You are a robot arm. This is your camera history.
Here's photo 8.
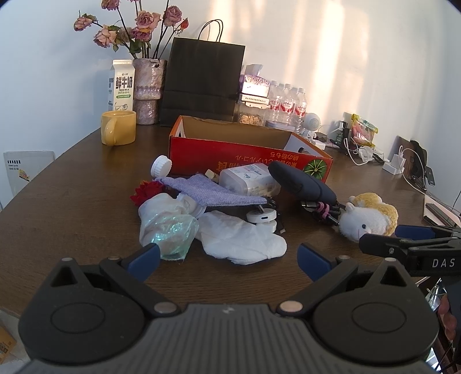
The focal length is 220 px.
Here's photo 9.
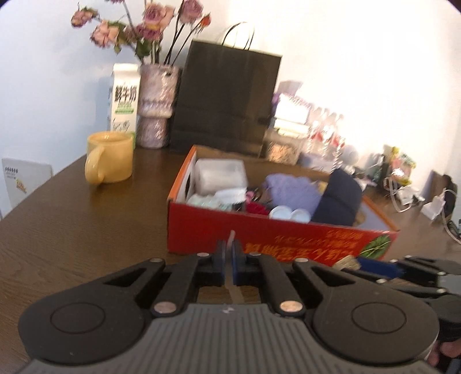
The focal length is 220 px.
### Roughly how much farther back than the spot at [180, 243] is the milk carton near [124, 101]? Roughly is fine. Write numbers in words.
twenty-three centimetres

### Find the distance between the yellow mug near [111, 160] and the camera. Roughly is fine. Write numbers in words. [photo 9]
thirty-four centimetres

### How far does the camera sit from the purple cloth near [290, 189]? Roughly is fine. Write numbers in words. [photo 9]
thirty-four centimetres

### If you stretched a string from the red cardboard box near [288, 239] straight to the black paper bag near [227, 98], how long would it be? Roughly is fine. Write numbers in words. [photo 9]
forty-four centimetres

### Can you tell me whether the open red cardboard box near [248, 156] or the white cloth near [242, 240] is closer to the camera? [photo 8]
the white cloth

